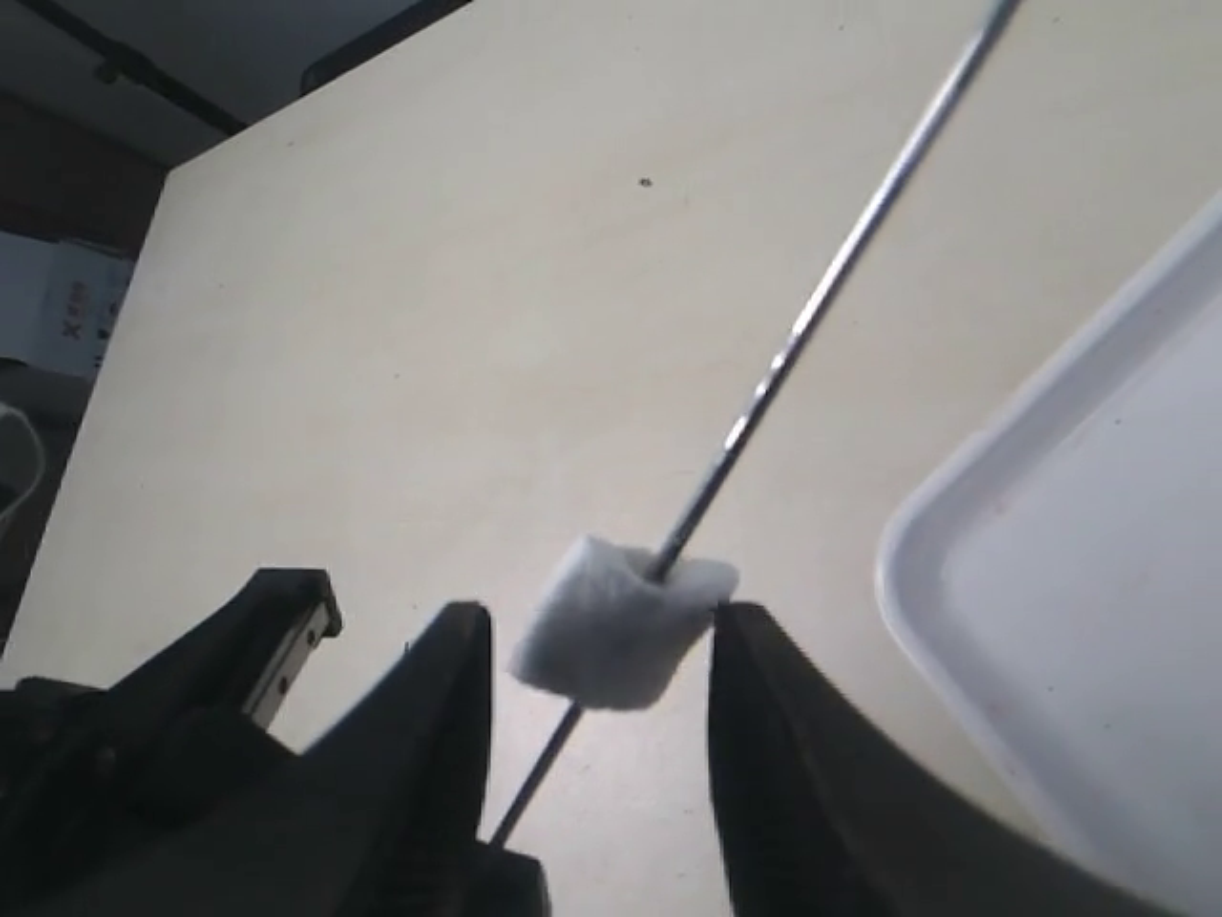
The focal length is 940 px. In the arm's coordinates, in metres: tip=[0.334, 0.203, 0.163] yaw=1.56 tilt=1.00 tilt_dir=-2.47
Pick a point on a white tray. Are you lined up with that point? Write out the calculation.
White tray: pixel (1051, 568)
Spot straight below the gripper: (1086, 724)
Gap right in the image ≈ -0.003 m
Gap up in the image ≈ 0.041 m
Image right, in the arm's axes = (cos(yaw), sin(yaw)) = (cos(1.56), sin(1.56)) = (0.011, 1.000)
Image up, in the arm's axes = (-sin(yaw), cos(yaw)) = (-1.000, 0.011)
Move = gap right × image right + gap up × image up = -0.003 × (0.011, 1.000) + 0.041 × (-1.000, 0.011) = (-0.041, -0.003) m
Target = tip + move = (0.334, 0.203) + (-0.041, -0.003) = (0.293, 0.200) m
Length of the move = √((-0.041)² + (-0.003)²) = 0.041 m
Lined up (within 0.02 m)? 0.041 ≥ 0.02, so no
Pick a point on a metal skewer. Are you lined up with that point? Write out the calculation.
Metal skewer: pixel (982, 42)
Spot straight below the gripper: (1086, 724)
Gap right in the image ≈ -0.001 m
Gap up in the image ≈ 0.224 m
Image right, in the arm's axes = (cos(yaw), sin(yaw)) = (cos(1.56), sin(1.56)) = (0.011, 1.000)
Image up, in the arm's axes = (-sin(yaw), cos(yaw)) = (-1.000, 0.011)
Move = gap right × image right + gap up × image up = -0.001 × (0.011, 1.000) + 0.224 × (-1.000, 0.011) = (-0.224, 0.001) m
Target = tip + move = (0.334, 0.203) + (-0.224, 0.001) = (0.110, 0.204) m
Length of the move = √((-0.224)² + 0.001²) = 0.224 m
Lined up (within 0.02 m)? 0.224 ≥ 0.02, so no
